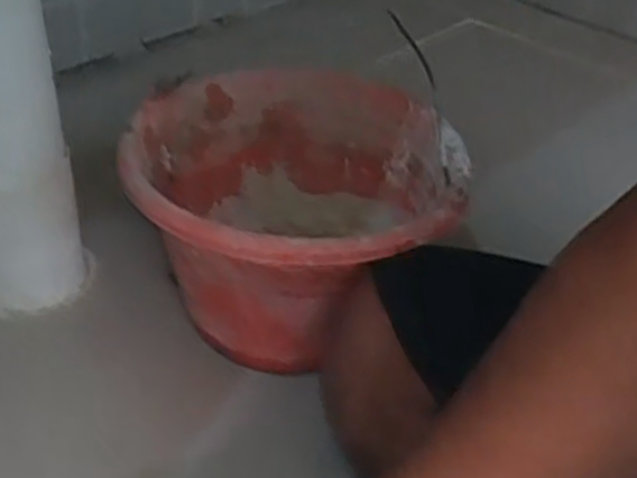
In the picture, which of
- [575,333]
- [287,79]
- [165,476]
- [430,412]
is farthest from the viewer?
[287,79]

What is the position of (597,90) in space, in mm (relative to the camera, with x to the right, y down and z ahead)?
(324, -173, 1018)

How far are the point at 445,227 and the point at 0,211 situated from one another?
33.4 cm

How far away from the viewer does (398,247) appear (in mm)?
541

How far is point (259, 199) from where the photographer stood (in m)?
0.739

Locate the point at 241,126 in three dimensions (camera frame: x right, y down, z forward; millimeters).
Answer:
(-64, -93, 711)

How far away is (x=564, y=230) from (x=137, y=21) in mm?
553

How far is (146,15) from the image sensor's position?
103.6 cm

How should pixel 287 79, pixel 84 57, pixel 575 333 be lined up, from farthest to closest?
pixel 84 57, pixel 287 79, pixel 575 333

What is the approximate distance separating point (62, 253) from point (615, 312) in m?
0.467

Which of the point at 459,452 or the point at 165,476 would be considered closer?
the point at 459,452

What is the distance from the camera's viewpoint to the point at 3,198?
637 millimetres

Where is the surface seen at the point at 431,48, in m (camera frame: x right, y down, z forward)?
(0.148, -0.250, 1.140)

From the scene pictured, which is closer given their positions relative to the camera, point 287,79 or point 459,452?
point 459,452

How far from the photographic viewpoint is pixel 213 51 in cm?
112.3

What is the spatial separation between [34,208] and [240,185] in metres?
0.172

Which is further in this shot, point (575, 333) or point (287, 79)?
point (287, 79)

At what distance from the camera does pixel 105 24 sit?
0.996 metres

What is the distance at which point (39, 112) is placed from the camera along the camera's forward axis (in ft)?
2.006

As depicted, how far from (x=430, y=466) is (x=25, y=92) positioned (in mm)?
394

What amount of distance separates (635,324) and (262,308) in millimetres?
296

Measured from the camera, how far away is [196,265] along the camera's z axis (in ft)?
2.018

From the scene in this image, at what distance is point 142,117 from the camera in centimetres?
64.3
